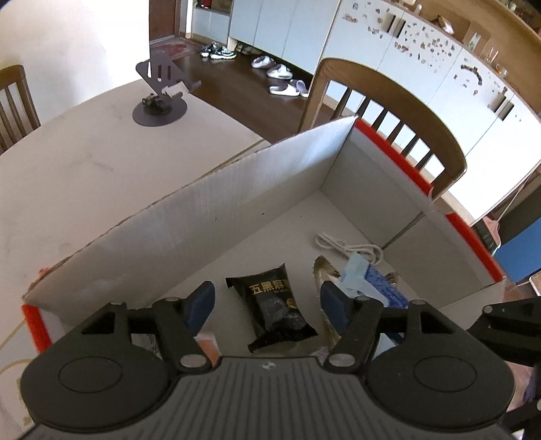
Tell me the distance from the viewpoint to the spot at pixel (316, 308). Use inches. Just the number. 8.6
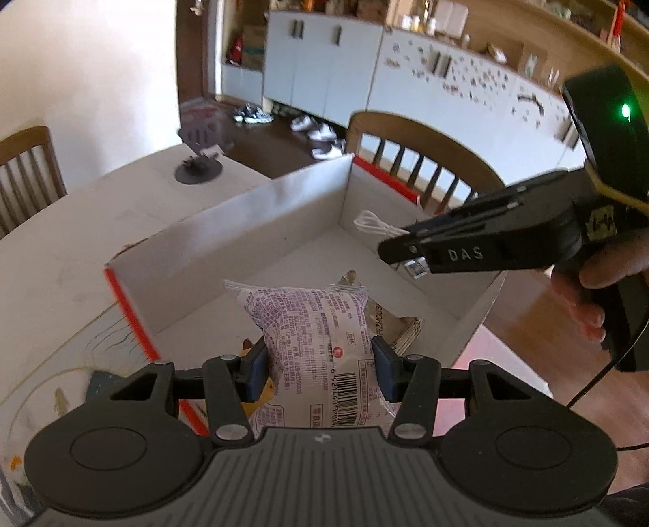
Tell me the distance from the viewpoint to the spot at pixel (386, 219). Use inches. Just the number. 13.2
